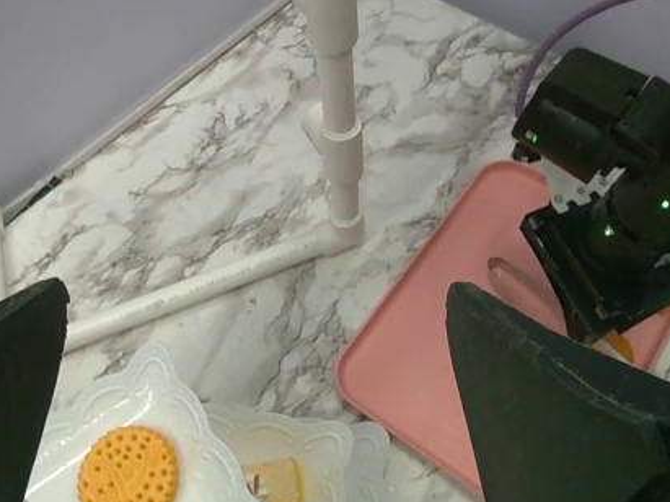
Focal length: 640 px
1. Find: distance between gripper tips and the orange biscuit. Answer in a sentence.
The orange biscuit is located 194 mm from the end effector's fingertips.
